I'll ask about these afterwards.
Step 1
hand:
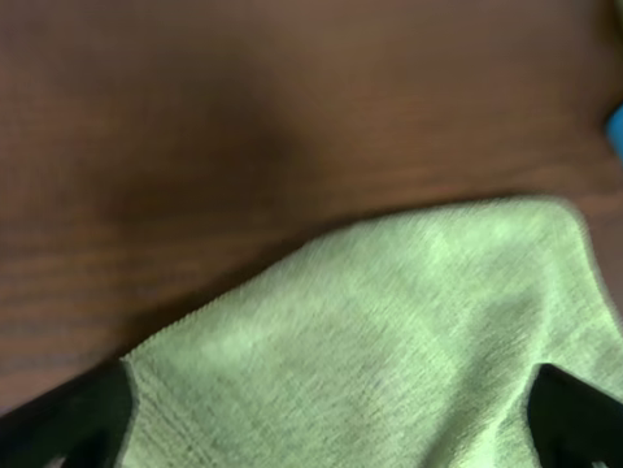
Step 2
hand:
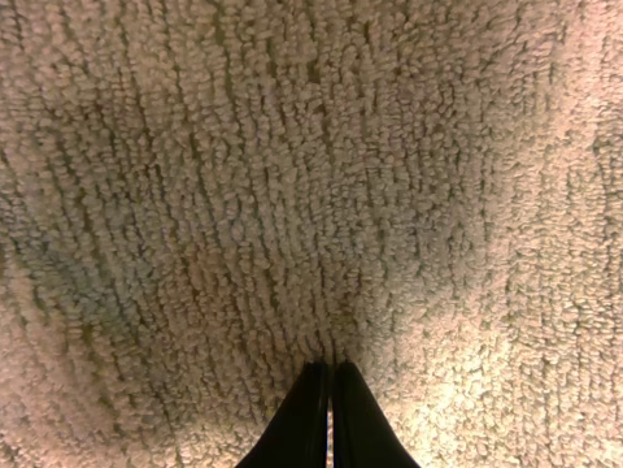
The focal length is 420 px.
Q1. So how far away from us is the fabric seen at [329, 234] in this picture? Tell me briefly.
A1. Looks like 82 millimetres.

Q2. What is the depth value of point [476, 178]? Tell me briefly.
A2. I'd say 82 millimetres.

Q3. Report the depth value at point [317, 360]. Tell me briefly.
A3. About 90 millimetres from the camera.

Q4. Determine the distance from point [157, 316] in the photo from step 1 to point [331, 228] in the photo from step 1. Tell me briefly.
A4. It comes to 98 millimetres.

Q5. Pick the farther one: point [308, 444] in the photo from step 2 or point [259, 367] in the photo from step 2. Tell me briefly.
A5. Point [259, 367] in the photo from step 2 is further away.

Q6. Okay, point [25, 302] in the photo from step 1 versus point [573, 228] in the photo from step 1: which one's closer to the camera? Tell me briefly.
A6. Pretty sure it's point [25, 302] in the photo from step 1.

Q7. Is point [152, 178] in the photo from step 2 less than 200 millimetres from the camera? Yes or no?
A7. Yes

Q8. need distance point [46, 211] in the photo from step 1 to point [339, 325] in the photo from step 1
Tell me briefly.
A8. Roughly 149 millimetres in a straight line.

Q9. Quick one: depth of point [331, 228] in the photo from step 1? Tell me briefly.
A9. Roughly 232 millimetres.

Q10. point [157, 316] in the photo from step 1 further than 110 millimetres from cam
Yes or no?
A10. Yes

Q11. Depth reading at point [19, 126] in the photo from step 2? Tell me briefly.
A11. The camera is 69 millimetres from point [19, 126] in the photo from step 2.

